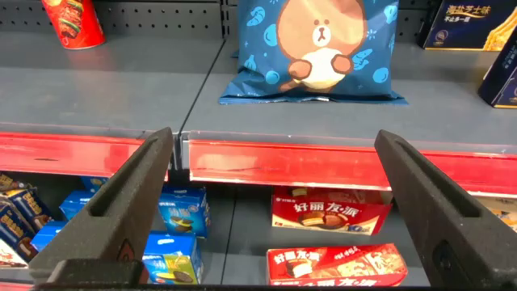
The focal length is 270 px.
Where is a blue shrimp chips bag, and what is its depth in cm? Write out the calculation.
Position in the image: (311, 48)
Edge pixels: (239, 52), (392, 52)
Apparent size = 392 − 239 = 153 px
Actual size ≈ 17.0 cm
Depth = focal length × actual size ÷ apparent size = 270 × 17.0 ÷ 153 = 30.0 cm
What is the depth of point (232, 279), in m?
0.56
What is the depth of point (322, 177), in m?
0.27
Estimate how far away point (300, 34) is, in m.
0.28
